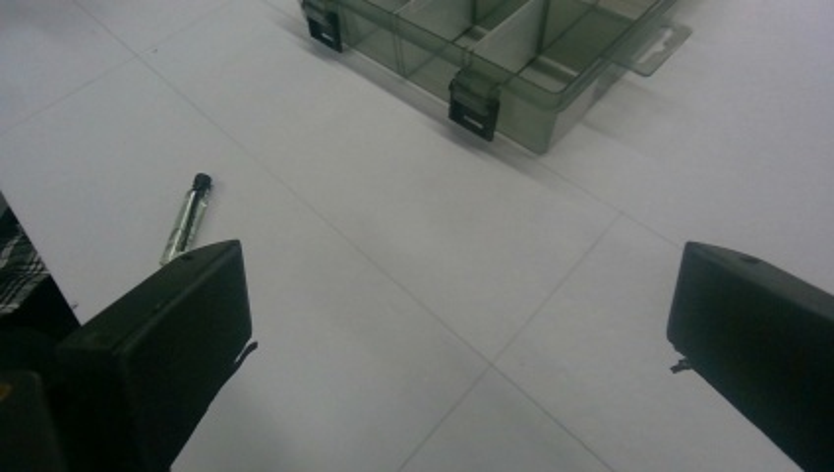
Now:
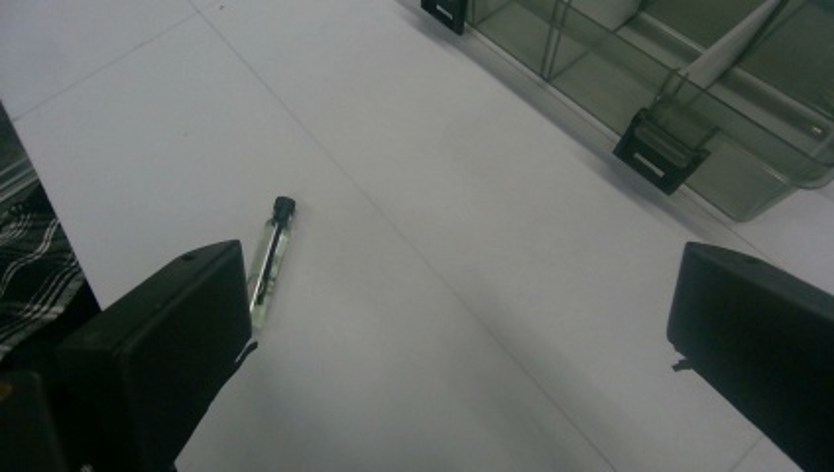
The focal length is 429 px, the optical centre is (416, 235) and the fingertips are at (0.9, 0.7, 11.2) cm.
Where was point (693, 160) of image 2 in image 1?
[489, 108]
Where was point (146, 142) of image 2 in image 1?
[93, 151]
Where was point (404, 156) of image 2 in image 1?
[298, 140]
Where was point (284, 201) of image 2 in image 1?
[201, 177]
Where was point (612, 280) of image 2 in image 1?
[452, 205]
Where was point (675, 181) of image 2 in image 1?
[490, 129]
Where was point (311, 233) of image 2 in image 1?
[225, 201]
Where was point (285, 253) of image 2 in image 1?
[203, 215]
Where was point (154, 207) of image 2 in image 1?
[98, 196]
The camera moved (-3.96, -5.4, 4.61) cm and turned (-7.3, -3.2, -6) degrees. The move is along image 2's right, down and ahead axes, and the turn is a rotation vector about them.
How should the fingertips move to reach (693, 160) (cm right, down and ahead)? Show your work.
Same point in image 1: (489, 108)
Lens distortion: small
Without the rotation = (489, 108) rotated by (7.3, 3.2, 6) degrees = (535, 54)
Parallax in x = 535 − 693 = -158 px
Pixels from centre = 535 − 416 = 119 px
Depth = (focal length × move right − pixels from centre × move ahead) / parallax = (429 × (-3.96) − 119 × 4.61) / (-158) = (-1698.84 − 548.59) / (-158) = -2247.43 / (-158) = 14.2 cm
Right of the camera = (x − centre x) × depth / focal length = (693 − 416) × 14.2 / 429 = 9.2 cm
Down from the camera = (y − centre y) × depth / focal length = (160 − 235) × 14.2 / 429 = -2.5 cm
From the fingertips = (right, down, depth) − fingertips = (9.2, -2.5, 14.2) − (0.9, 0.7, 11.2) = (8.3, -3.2, 3.0) cm
If I closed now, would that point be between the fingertips? no
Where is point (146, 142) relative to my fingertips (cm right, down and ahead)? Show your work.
Same point in image 1: (93, 151)
Lens distortion: small
Without the rotation = (93, 151) rotated by (7.3, 3.2, 6) degrees = (131, 65)
Parallax in y = 65 − 142 = -77 px
Pixels from centre = 65 − 235 = -170 px
Depth = (focal length × move down − pixels from centre × move ahead) / parallax = (429 × (-5.4) − (-170) × 4.61) / (-77) = (-2316.6 − (-783.7)) / (-77) = -1532.9 / (-77) = 19.9 cm
Right of the camera = (x − centre x) × depth / focal length = (146 − 416) × 19.9 / 429 = -12.5 cm
Down from the camera = (y − centre y) × depth / focal length = (142 − 235) × 19.9 / 429 = -4.3 cm
From the fingertips = (right, down, depth) − fingertips = (-12.5, -4.3, 19.9) − (0.9, 0.7, 11.2) = (-13.4, -5.0, 8.7) cm
If I closed now, would that point be between the fingertips? no
